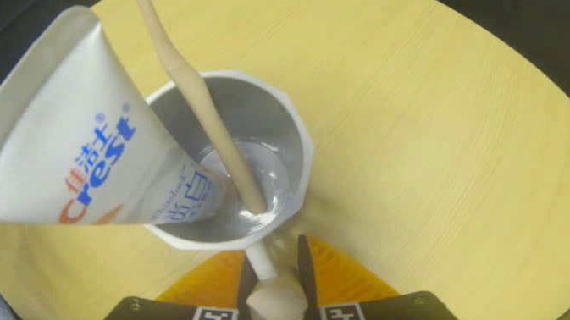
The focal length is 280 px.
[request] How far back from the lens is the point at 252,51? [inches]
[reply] 11.8 in
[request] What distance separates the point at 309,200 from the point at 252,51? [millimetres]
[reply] 206 mm
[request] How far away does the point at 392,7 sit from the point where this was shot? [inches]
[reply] 12.9 in
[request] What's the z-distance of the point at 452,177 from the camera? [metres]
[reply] 0.249 m
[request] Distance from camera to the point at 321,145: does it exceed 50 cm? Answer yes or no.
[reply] No
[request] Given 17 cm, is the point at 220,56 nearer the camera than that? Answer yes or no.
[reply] No
